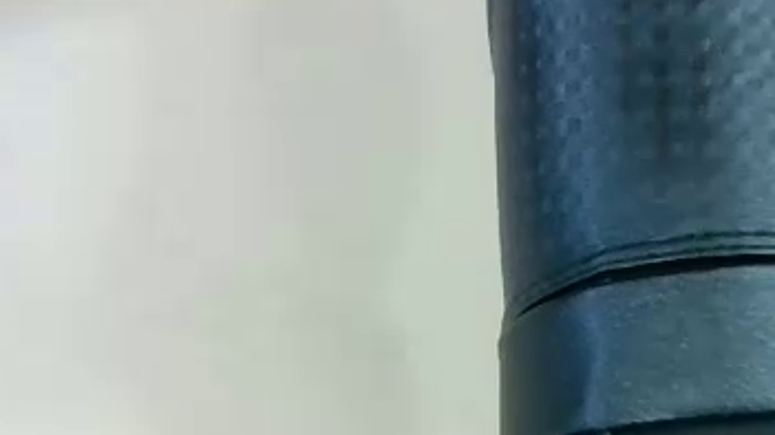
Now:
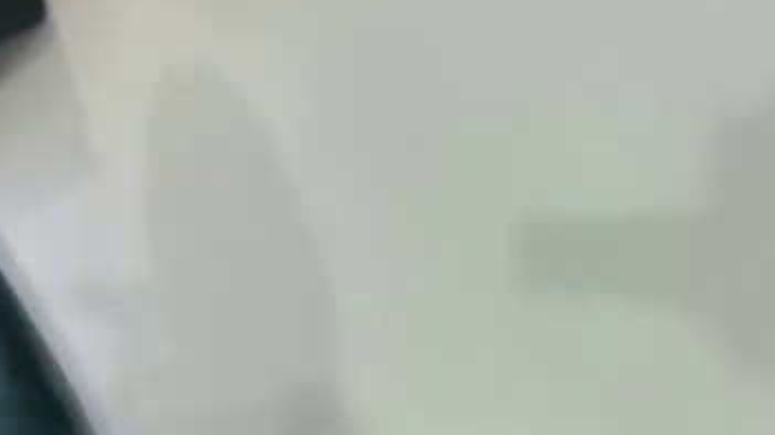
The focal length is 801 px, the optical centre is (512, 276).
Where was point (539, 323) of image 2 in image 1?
[498, 296]
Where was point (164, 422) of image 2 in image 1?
[100, 269]
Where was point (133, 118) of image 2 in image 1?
out of view
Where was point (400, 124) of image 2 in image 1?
[443, 72]
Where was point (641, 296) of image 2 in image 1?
hidden
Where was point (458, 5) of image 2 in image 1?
out of view
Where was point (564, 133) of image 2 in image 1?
hidden
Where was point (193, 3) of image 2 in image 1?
out of view
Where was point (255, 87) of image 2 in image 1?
out of view
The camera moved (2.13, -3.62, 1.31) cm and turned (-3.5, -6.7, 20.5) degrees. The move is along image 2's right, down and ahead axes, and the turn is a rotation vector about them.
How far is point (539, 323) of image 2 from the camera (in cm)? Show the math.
Same point in image 1: (498, 296)
Lens distortion: small
Without the rotation = (498, 296) rotated by (3.5, 6.7, -20.5) degrees = (589, 235)
Disparity in y = 235 - 323 = -88 px
Pixels from centre = 235 - 276 = -41 px
Depth = (focal length * move down - pixels from centre * move ahead) / disparity = (801 * (-3.62) - (-41) * 1.31) / (-88) = (-2899.62 - (-53.71)) / (-88) = -2845.91 / (-88) = 32.3 cm
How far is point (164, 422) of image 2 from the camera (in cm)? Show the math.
Same point in image 1: (100, 269)
Lens distortion: too large to triangulate
Depth ≈ 38.5 cm
